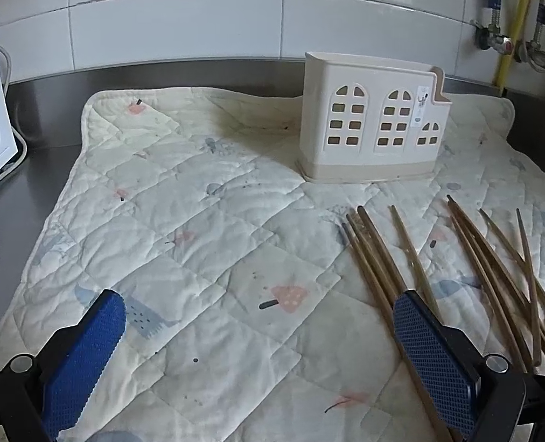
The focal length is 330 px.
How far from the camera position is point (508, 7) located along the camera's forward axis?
424 millimetres

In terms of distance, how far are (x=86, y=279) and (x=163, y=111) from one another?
0.300m

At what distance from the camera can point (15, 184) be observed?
0.372m

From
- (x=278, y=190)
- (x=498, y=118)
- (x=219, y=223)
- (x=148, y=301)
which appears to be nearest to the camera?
(x=148, y=301)

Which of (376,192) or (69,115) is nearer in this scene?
(376,192)

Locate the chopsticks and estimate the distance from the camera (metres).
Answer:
(488, 274), 0.268 metres

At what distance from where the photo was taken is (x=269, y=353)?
0.686 feet

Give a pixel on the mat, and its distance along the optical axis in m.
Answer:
(202,229), 0.308 m

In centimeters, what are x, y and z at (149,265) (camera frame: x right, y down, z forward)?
(-10.3, 3.8, 26.4)

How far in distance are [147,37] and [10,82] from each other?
0.880ft

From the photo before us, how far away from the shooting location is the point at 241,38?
17.43 inches

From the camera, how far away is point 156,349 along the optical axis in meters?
0.202

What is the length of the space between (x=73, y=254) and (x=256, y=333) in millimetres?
182

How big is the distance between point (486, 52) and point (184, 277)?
0.655 m

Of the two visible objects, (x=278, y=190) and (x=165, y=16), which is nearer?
(x=278, y=190)

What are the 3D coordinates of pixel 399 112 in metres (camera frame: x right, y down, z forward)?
(0.148, -0.123, 0.350)

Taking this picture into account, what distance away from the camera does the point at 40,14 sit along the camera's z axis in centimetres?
34.9

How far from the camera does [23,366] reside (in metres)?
0.061

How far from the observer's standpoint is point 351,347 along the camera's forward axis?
0.215 meters
